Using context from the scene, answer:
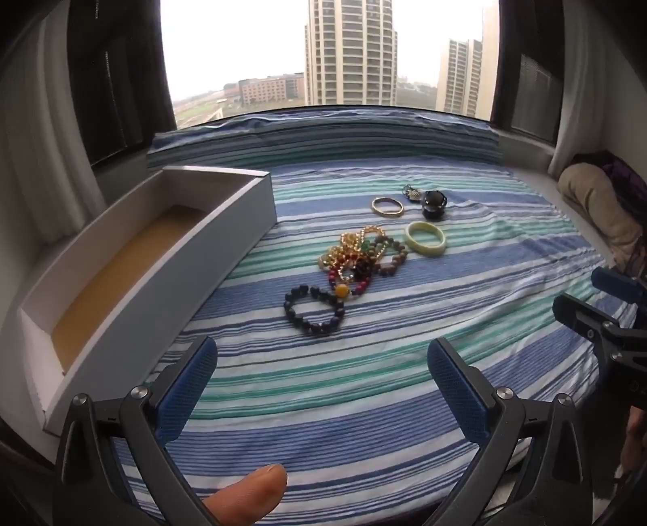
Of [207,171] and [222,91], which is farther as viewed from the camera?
[222,91]

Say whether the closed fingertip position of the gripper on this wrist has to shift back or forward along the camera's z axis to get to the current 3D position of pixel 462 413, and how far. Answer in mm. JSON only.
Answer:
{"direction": "back", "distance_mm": 61}

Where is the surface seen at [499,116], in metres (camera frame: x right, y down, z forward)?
(0.779, -0.668, 0.735)

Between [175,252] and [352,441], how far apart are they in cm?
28.6

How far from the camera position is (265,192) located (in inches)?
15.49

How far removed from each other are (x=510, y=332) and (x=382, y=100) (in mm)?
837

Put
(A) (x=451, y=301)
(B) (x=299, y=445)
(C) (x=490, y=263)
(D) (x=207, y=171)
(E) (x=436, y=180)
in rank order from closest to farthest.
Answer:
(B) (x=299, y=445) < (A) (x=451, y=301) < (C) (x=490, y=263) < (D) (x=207, y=171) < (E) (x=436, y=180)

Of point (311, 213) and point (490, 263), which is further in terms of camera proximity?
point (311, 213)

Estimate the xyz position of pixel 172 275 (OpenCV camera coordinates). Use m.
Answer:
(-0.181, 0.009, 0.266)

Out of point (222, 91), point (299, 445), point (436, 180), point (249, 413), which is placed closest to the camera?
point (299, 445)

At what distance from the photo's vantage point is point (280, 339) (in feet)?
0.951

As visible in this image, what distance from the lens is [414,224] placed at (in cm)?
42.8

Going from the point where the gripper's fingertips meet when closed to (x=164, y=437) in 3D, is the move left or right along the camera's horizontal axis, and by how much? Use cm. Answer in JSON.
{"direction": "left", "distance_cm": 5.0}

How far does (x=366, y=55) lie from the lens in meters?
0.613

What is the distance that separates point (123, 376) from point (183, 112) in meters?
0.817

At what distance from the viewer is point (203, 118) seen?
66.8cm

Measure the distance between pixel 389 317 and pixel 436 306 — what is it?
7.1 cm

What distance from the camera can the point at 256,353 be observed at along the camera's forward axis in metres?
0.275

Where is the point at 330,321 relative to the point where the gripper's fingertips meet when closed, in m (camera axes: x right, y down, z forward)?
(0.012, 0.031, 0.172)

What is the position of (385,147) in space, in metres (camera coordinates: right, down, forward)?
(0.192, -0.362, 0.671)

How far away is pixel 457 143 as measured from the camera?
0.677 m

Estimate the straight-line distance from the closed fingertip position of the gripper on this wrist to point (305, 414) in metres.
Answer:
0.150

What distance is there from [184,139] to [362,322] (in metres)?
0.696

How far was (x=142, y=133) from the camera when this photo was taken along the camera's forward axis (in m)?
0.605

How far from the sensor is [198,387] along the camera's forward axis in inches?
3.35

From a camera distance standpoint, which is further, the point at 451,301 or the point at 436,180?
the point at 436,180

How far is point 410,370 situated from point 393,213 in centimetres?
30.4
